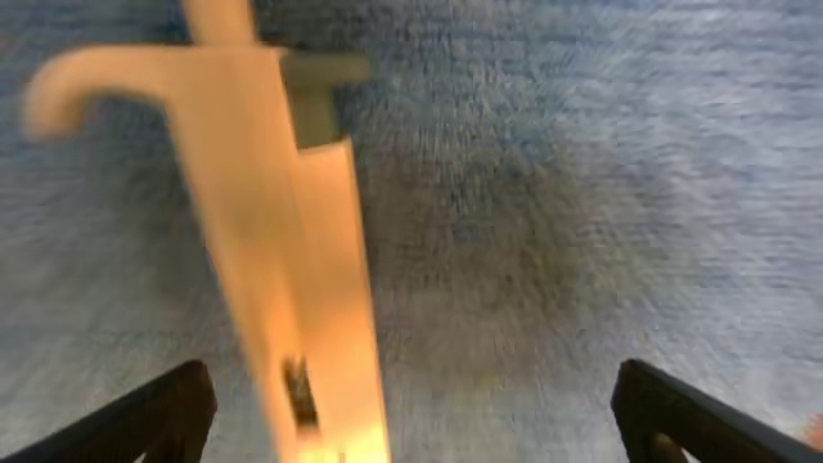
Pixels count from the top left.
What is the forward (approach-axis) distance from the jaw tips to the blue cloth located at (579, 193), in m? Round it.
0.03 metres
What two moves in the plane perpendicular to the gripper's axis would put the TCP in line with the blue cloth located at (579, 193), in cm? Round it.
right 4 centimetres, up 4 centimetres
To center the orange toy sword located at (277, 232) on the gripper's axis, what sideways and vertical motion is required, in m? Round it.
left 0.03 metres, up 0.03 metres
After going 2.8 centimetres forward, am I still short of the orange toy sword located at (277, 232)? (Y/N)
N
